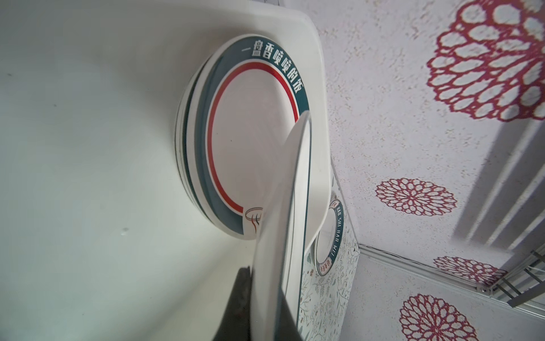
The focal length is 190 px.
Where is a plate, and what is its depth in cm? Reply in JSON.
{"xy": [248, 101], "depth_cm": 18.1}
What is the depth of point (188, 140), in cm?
13.7
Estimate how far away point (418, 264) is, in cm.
77.6
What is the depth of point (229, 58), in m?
0.15
